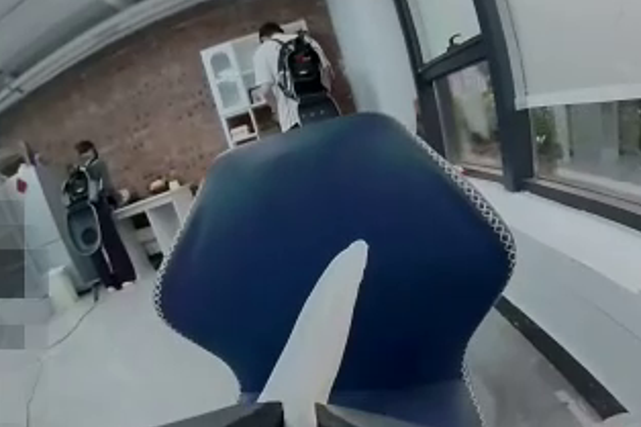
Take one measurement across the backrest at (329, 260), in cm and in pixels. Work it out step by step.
Actual size ≈ 42.7 cm
Endpoints: (198, 195), (472, 332)
Size in the image = √((472 − 198)² + (332 − 195)²) = 306 px
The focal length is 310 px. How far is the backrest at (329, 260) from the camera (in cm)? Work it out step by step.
Distance from the camera = focal length × actual size ÷ size in the image = 310 × 42.7 ÷ 306 = 43.3 cm
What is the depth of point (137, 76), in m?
2.921
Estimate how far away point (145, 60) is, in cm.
286.3
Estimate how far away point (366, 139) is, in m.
0.379
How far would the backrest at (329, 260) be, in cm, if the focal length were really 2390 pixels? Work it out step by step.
Distance from the camera = focal length × actual size ÷ size in the image = 2390 × 42.7 ÷ 306 = 333.5 cm
